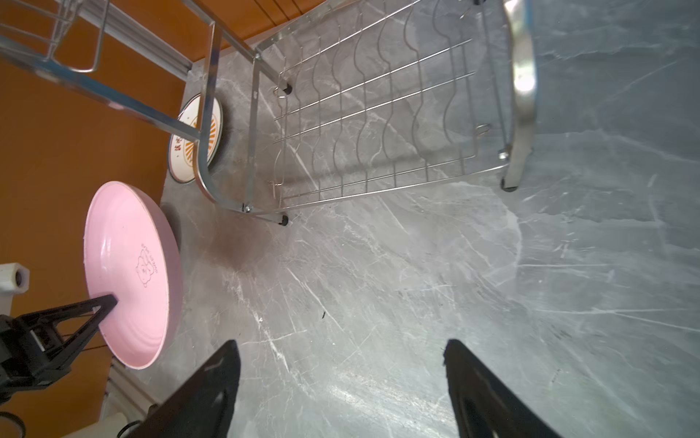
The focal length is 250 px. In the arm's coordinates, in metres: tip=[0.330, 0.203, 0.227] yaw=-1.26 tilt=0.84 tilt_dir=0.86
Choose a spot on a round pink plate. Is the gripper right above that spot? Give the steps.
Round pink plate: pixel (129, 247)
Spot straight below the gripper: (434, 299)
Offset right in the picture ≈ -0.330 m
Offset up in the picture ≈ 0.058 m
Picture right, in the arm's axes = (cos(yaw), sin(yaw)) = (cos(-1.26), sin(-1.26)) = (0.306, -0.952)
Picture up, in the arm's axes = (-sin(yaw), cos(yaw)) = (0.952, 0.306)
Move = offset right · picture right + offset up · picture up = -0.330 · (0.306, -0.952) + 0.058 · (0.952, 0.306) = (-0.046, 0.332) m
New position = tip + move = (0.330, 0.203) + (-0.046, 0.332) = (0.284, 0.535) m
Length of the move = √((-0.046)² + 0.332²) = 0.335 m
Lined up (within 0.02 m)? 0.335 ≥ 0.02, so no
